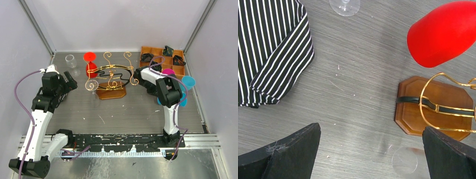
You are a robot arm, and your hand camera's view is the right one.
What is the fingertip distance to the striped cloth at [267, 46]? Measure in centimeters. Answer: Looks like 28.3 cm.
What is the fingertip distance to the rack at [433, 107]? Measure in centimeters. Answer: Looks like 27.9 cm.
